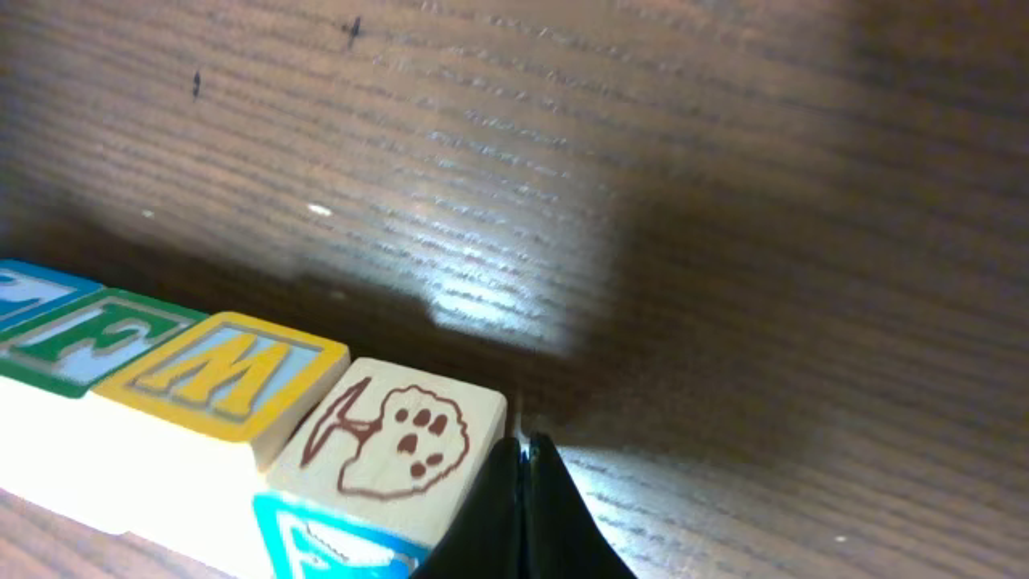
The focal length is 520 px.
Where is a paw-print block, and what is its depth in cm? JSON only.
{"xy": [380, 459], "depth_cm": 8.3}
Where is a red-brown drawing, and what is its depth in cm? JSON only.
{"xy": [412, 443], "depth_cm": 8.6}
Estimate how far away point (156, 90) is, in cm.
11.0
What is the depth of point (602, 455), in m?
0.10
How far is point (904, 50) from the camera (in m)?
0.08
